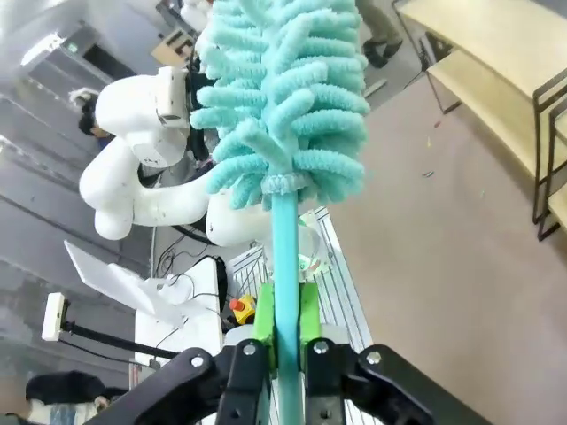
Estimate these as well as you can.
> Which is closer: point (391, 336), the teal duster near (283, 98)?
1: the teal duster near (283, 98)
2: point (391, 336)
1
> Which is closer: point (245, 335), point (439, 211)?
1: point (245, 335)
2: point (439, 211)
1
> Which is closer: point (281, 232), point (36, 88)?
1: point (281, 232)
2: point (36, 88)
1
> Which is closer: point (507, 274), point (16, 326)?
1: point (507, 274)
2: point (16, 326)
1
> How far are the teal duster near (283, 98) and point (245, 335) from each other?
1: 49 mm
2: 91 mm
2
